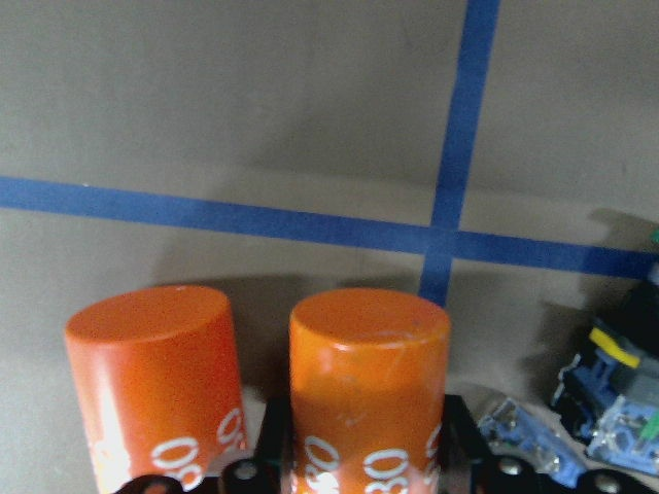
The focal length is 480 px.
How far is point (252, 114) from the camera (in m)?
0.150
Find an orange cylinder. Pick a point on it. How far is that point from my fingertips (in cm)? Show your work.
Where the fingertips would meet: at (368, 420), depth ≈ 16.0 cm
Orange cylinder: at (154, 360), depth ≈ 12.1 cm
Forward = object depth − fingertip depth = 12.1 − 16.0 = -3.9 cm
Right of the fingertips ≈ -5.7 cm
Down from the fingertips ≈ -2.9 cm
Straight-line distance = √(forward² + right² + down²) = √((-3.9)² + (-5.7)² + (-2.9)²) = 7.5 cm
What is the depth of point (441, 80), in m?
0.150
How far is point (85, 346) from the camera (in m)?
0.122
